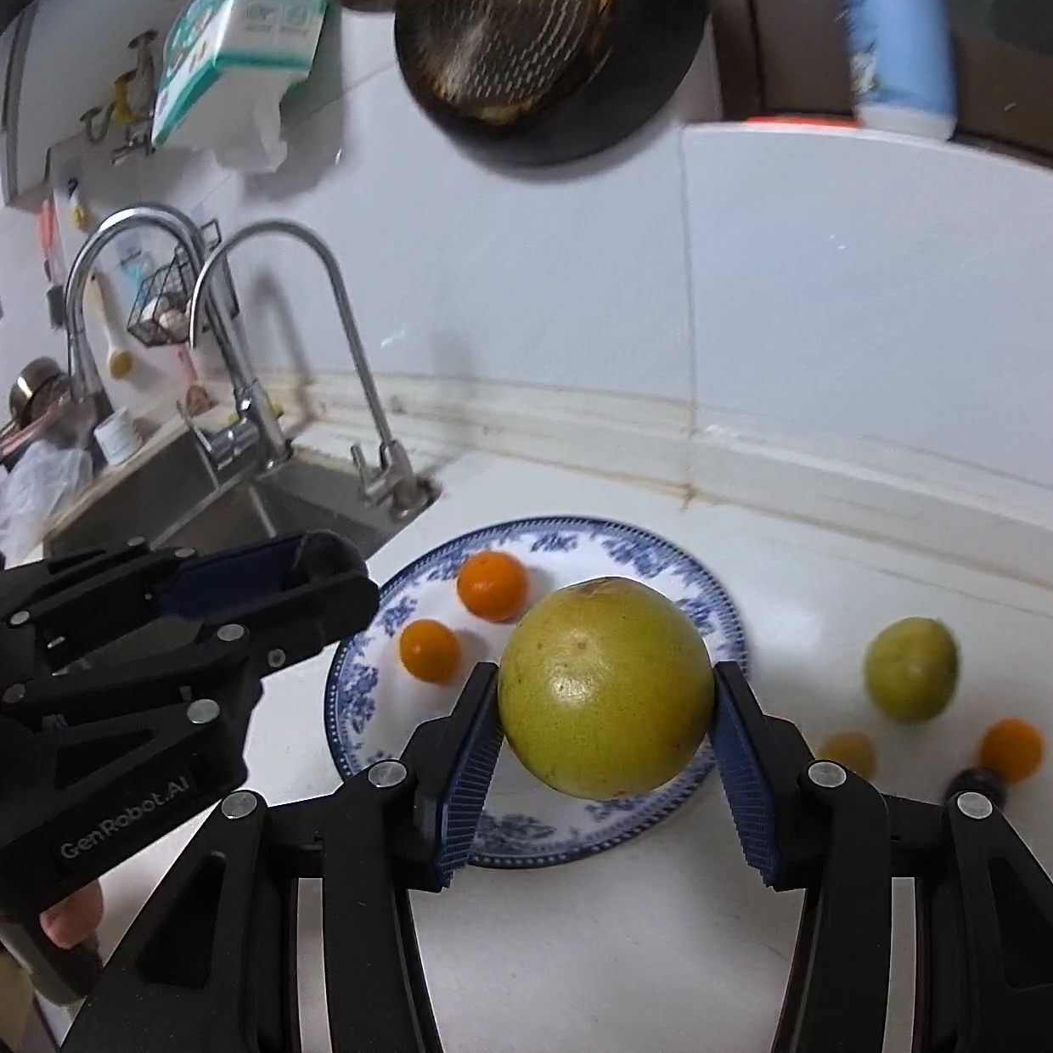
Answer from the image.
### will need to grip the smooth round yellow fruit near (605, 675), how wide is it
~4.4 cm

### Estimate the camera's range to the glazed blue-patterned plate near (378, 701).
~24.5 cm

### Please report the distance between the lens and the smooth round yellow fruit near (605, 675).
~9.5 cm

